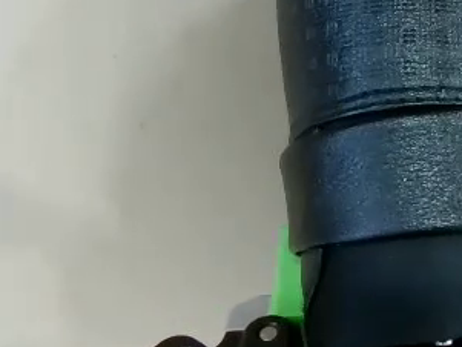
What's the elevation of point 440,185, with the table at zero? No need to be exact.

Approx. 9 cm.

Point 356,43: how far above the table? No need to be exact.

Approx. 7 cm.

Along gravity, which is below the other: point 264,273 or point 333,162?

Point 264,273.

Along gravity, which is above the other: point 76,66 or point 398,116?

Point 398,116.

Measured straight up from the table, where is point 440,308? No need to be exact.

Approx. 10 cm.

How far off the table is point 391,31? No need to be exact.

Approx. 8 cm.

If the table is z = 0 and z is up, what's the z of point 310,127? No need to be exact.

Approx. 7 cm.

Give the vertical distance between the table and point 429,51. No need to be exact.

Approx. 8 cm.

